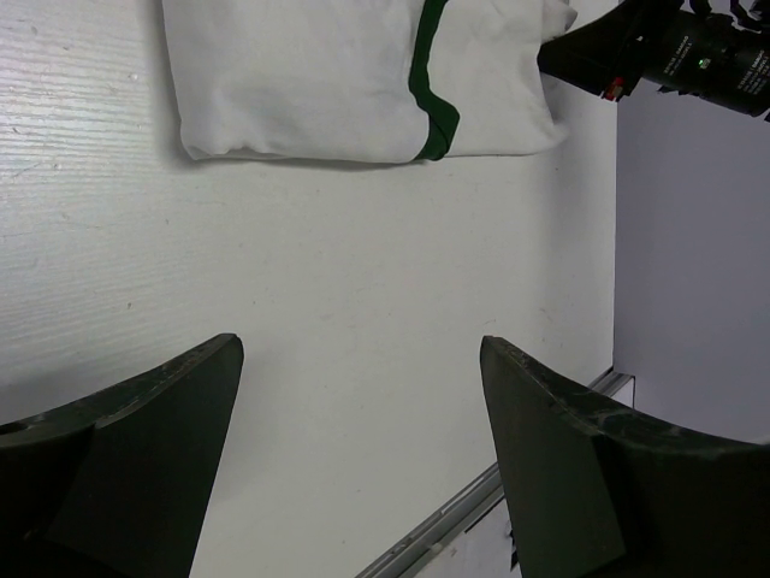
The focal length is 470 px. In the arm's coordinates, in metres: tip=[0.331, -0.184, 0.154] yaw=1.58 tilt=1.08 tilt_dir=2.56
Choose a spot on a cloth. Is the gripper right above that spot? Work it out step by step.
Cloth: pixel (369, 81)
Spot straight below the gripper: (174, 313)
Error right in the image ≈ 0.099 m
Error up in the image ≈ 0.133 m
Image right, in the arm's axes = (cos(yaw), sin(yaw)) = (cos(1.58), sin(1.58)) = (-0.009, 1.000)
Image up, in the arm's axes = (-sin(yaw), cos(yaw)) = (-1.000, -0.009)
Move = error right × image right + error up × image up = 0.099 × (-0.009, 1.000) + 0.133 × (-1.000, -0.009) = (-0.134, 0.098) m
Target = tip + move = (0.331, -0.184) + (-0.134, 0.098) = (0.197, -0.086) m
Length of the move = √((-0.134)² + 0.098²) = 0.166 m
Lined up (within 0.02 m)? 0.166 ≥ 0.02, so no
